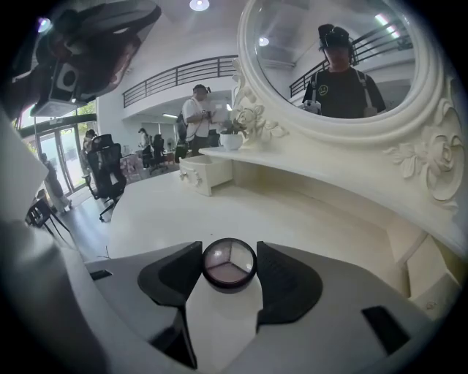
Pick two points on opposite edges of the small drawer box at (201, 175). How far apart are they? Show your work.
Physical size: about 13.4 cm
Edge pixels: (180, 175), (232, 175)
Size in pixels = 232 - 180 = 52 px
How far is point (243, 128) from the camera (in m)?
0.29
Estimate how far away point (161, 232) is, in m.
0.15
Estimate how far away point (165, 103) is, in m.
2.57
